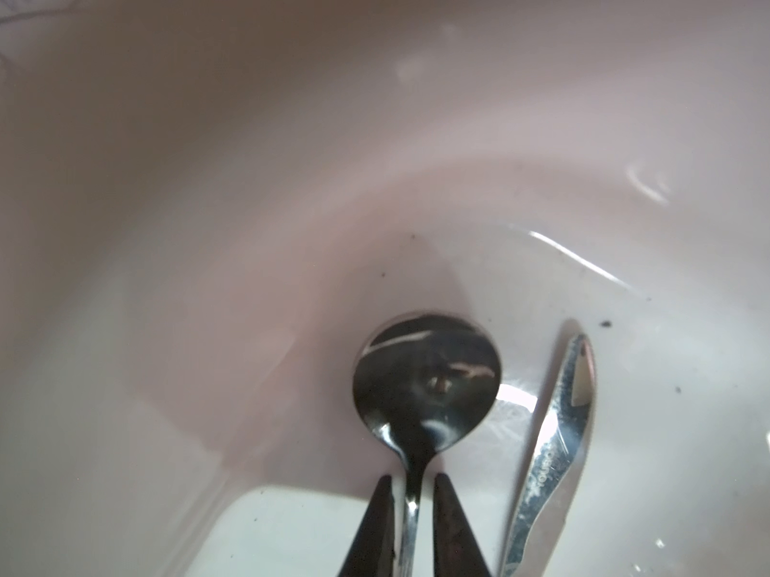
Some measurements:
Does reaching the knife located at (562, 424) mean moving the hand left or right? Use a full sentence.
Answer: For alignment with the knife located at (562, 424), the direction of travel is right.
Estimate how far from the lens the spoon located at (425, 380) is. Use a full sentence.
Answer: As far as I can tell, the spoon located at (425, 380) is 3.2 in from the camera.
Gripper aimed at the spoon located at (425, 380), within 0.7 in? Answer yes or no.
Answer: no
